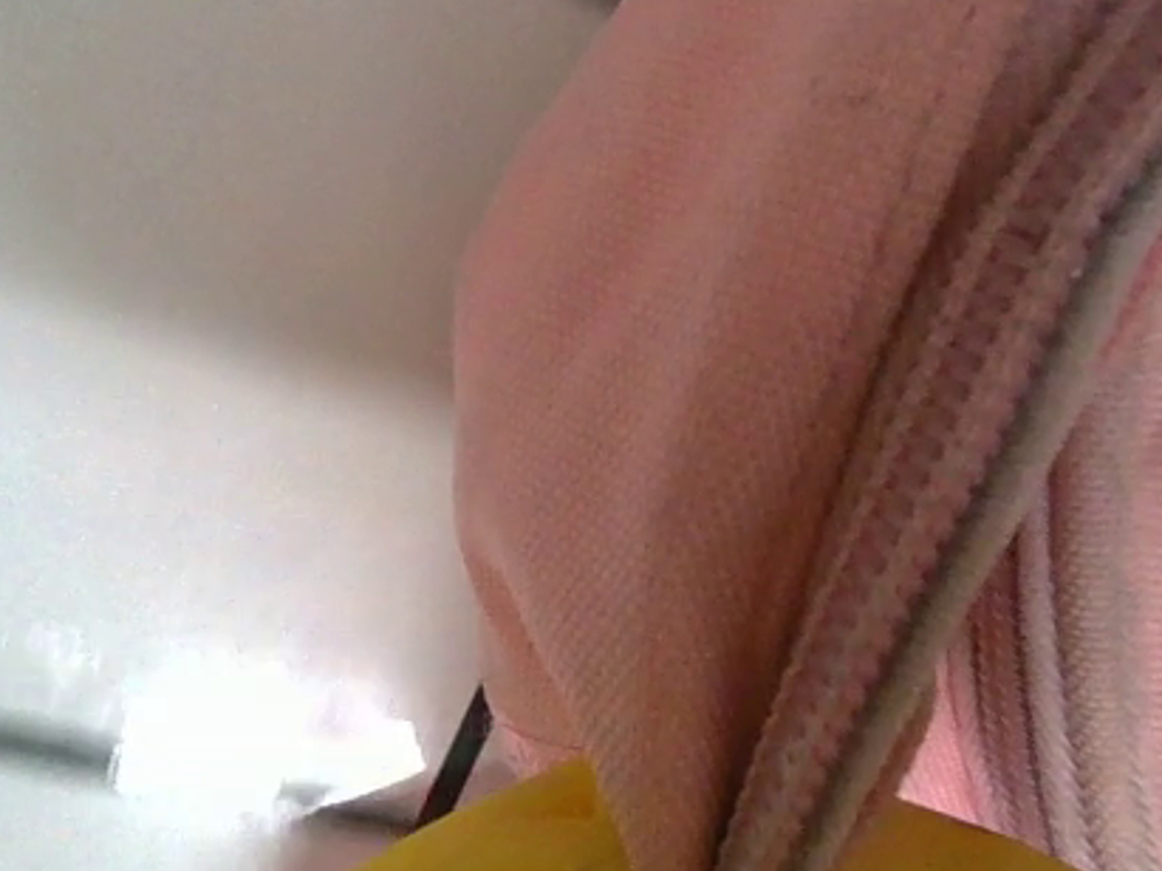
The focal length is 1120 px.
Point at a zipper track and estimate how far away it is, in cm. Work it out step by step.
Pixel: (1019, 284)
Edges: (905, 312), (1070, 400)
Size in the image = sqrt((1070 - 905)**2 + (400 - 312)**2) = 187 px
True size ~ 1.1 cm
Depth = focal length * true size / size in the image = 1120 * 1.1 / 187 = 6.6 cm
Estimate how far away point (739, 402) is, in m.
0.07
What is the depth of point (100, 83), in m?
0.10
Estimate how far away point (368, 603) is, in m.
0.13
